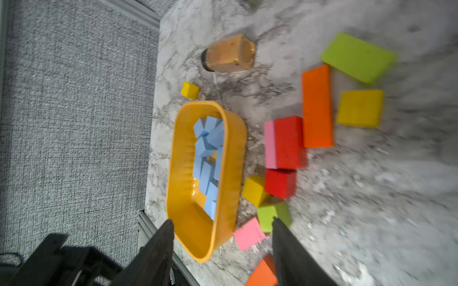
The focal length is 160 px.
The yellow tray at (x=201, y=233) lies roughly 25.6 centimeters from the fingertips.
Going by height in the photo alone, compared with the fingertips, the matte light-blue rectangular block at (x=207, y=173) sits higher.
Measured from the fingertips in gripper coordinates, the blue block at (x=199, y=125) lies 5.2 centimeters left, 3.9 centimeters down and 24.9 centimeters forward.
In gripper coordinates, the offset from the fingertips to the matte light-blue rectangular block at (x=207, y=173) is 3.4 centimeters left, 11.9 centimeters down and 20.2 centimeters forward.
